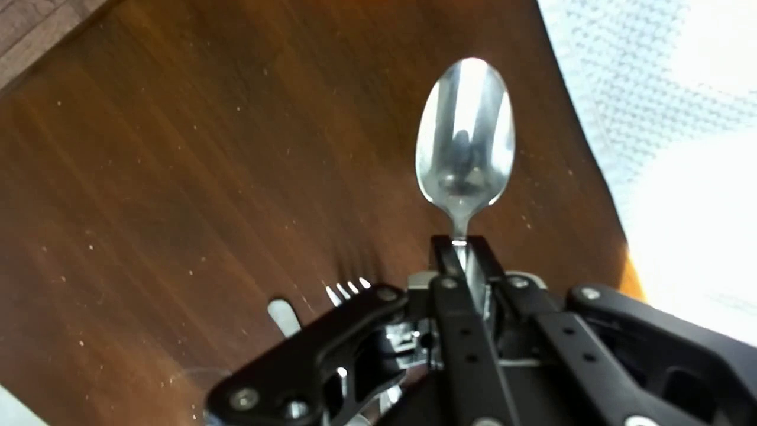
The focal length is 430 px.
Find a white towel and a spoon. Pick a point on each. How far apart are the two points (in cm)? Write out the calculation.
White towel: at (626, 89), depth: about 19.2 cm
Spoon: at (465, 135), depth: about 15.0 cm
Gap across the image: about 8.4 cm
Depth gap = 19.2 - 15.0 = 4.2 cm
Straight-line distance = sqrt(gap across the image^2 + depth gap^2) = sqrt(8.4^2 + 4.2^2) = 9.4 cm
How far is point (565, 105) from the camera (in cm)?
20.0
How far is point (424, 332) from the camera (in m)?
0.123
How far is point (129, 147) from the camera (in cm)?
21.8
